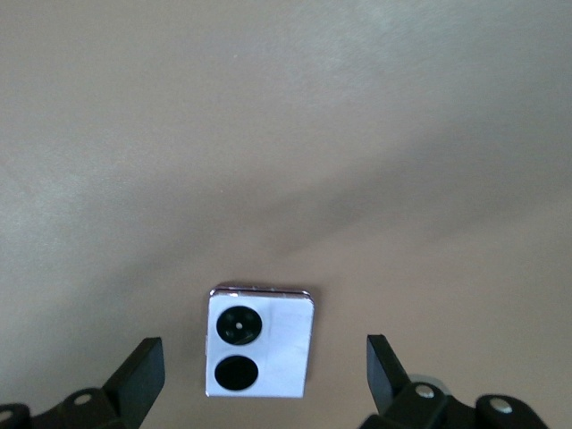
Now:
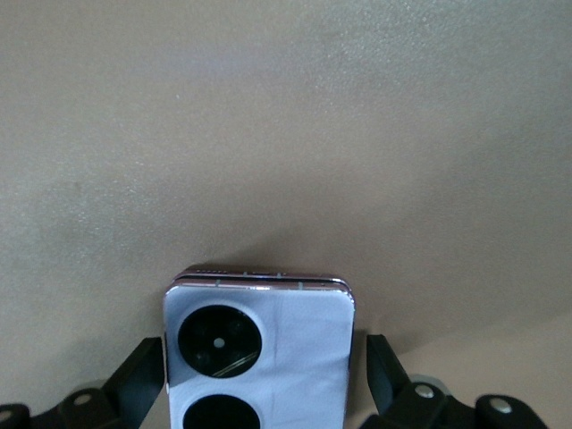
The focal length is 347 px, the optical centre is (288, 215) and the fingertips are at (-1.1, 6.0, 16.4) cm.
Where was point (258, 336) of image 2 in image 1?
[260, 322]
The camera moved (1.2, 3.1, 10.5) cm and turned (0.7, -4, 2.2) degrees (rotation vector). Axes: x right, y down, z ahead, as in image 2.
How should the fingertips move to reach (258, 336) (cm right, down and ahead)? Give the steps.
In image 1: (260, 322)
Lens distortion: small, but the point shifts too little to triangulate reliably
Estimated depth ~ 12.8 cm
Right of the camera = (x - centre x) * depth / focal length = (258 - 288) * 12.8 / 347 = -1.1 cm
Down from the camera = (y - centre y) * depth / focal length = (336 - 215) * 12.8 / 347 = 4.5 cm
From the fingertips = (right, down, depth) - fingertips = (-1.1, 4.5, 12.8) - (-1.1, 6.0, 16.4) = (0.0, -1.5, -3.6) cm
Between the fingers? no
